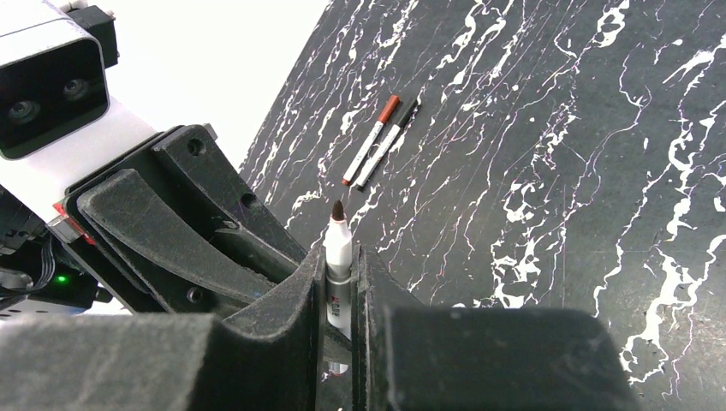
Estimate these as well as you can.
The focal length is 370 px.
Query: Relative to the reddish-brown pen cap at pixel column 394, row 100, is a rightward gripper move in the camera view a move away from or toward it?
Result: Toward.
Query: From the wrist camera's view, on which side of the gripper, left or right, could another object sit without sharing the reddish-brown pen cap at pixel column 394, row 100's side?
Result: Left.
Query: Does the reddish-brown pen cap at pixel column 394, row 100 fail to be farther from the lens than the slim white pen at pixel column 339, row 235?
Result: No.
Query: Would the reddish-brown pen cap at pixel column 394, row 100 lead if the slim white pen at pixel column 339, row 235 and the reddish-brown pen cap at pixel column 394, row 100 got reeled in toward the camera together?
Result: No.
